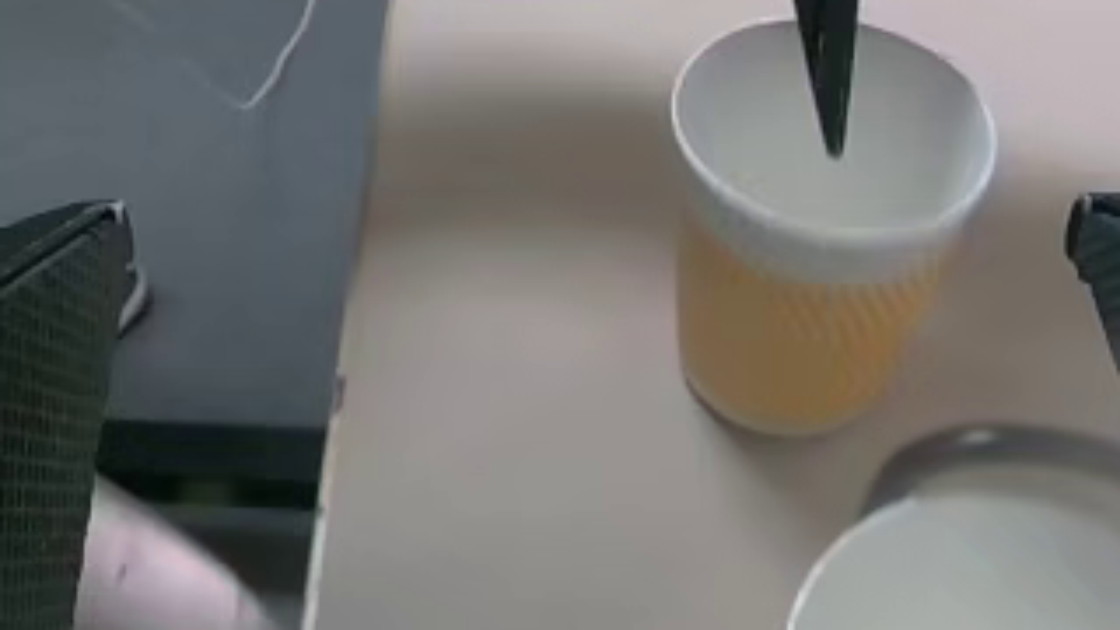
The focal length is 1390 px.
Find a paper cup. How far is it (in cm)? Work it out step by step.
Location: (813, 253)
Edges: (680, 232), (963, 223)
Size in pixels = √((963 − 680)² + (232 − 223)²) = 283 px
True size ≈ 6.2 cm
Depth = focal length × true size ÷ size in pixels = 1390 × 6.2 ÷ 283 = 30.5 cm
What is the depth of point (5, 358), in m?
0.079
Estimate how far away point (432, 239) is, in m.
0.396
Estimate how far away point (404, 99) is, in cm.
44.0
